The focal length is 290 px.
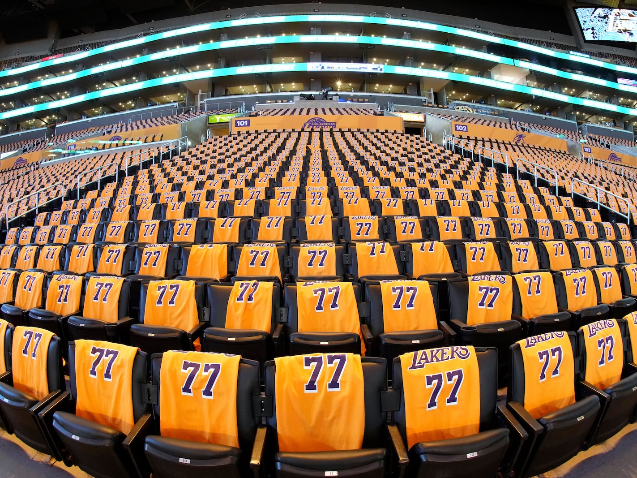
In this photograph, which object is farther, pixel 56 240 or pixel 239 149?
pixel 239 149

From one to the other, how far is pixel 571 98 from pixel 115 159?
3303 cm

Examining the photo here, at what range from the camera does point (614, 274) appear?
2.86 metres

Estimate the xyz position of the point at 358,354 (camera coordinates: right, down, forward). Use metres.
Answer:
(0.24, 0.69, 1.73)

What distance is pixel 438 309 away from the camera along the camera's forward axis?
2.29m

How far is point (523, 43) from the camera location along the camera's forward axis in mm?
24723

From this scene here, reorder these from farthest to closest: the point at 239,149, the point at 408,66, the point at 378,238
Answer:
the point at 408,66, the point at 239,149, the point at 378,238

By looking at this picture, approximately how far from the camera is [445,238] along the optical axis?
13.1ft

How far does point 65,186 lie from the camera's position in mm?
7478

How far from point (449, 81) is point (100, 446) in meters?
27.7

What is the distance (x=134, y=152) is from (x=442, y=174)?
12.2 metres

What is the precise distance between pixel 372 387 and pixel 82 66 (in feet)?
117

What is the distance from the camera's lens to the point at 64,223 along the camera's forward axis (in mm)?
5217

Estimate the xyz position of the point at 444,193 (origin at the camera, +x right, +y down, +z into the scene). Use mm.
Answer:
(2416, -878, 5583)

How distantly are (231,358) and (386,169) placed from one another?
7.02 m

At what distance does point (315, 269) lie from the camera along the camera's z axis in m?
2.96

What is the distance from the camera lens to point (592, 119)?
26.9 metres

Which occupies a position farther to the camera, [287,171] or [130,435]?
[287,171]

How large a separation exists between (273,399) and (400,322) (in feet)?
3.78

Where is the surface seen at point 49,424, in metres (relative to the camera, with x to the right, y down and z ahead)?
(-1.39, 0.96, 1.47)

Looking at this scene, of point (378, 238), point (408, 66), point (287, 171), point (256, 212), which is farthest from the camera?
point (408, 66)

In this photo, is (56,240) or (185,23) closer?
(56,240)

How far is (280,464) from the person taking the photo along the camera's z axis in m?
1.09
